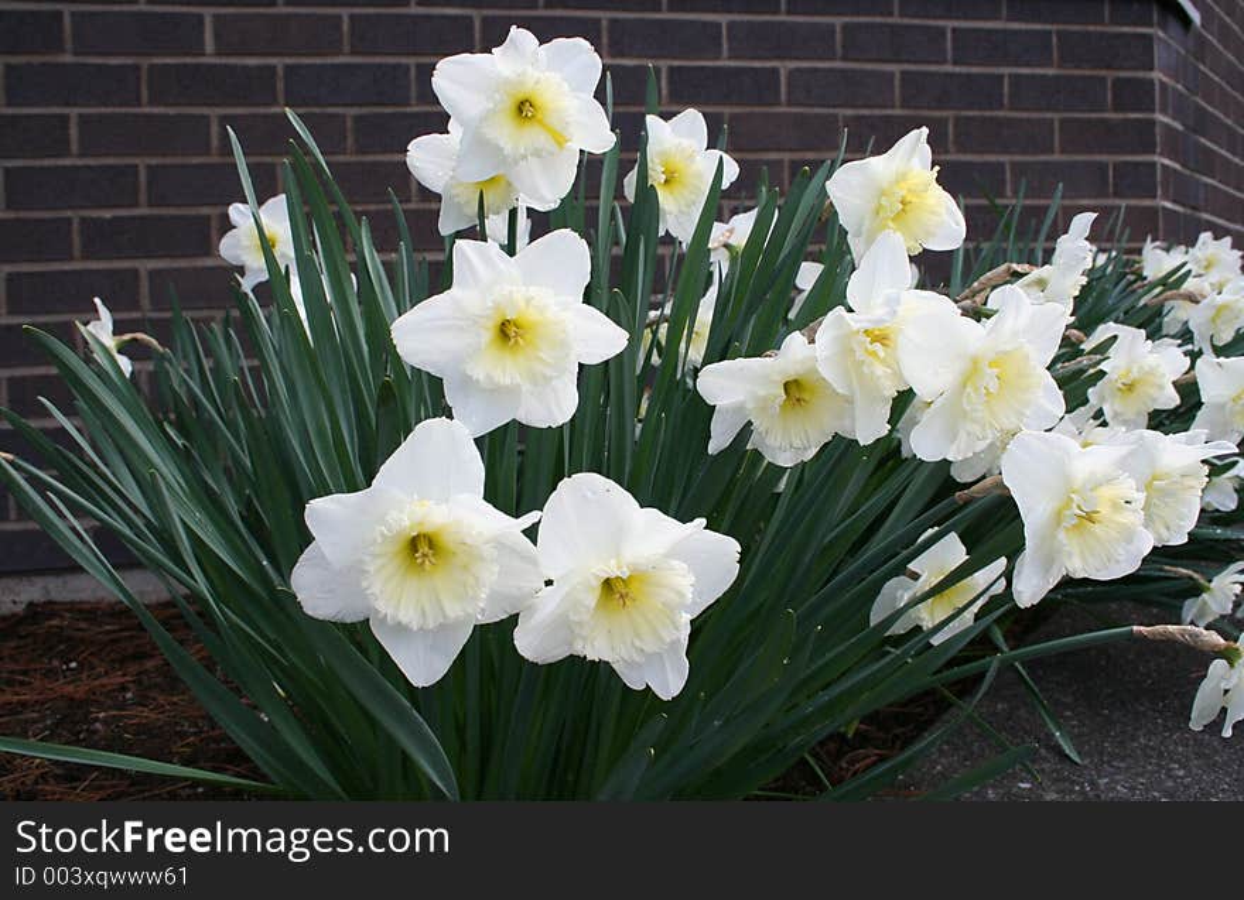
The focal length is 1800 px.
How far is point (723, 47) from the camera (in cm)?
297.8
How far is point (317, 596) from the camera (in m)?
1.133
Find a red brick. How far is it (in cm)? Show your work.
Pixel: (137, 34)
Edges: (74, 33), (202, 34)
Size in the image = sqrt((202 - 74)**2 + (34 - 33)**2) = 128 px
Actual size ~ 19.5 cm
Distance = focal length * actual size / size in the image = 1800 * 19.5 / 128 = 274.2 cm
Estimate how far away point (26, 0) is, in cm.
267.3
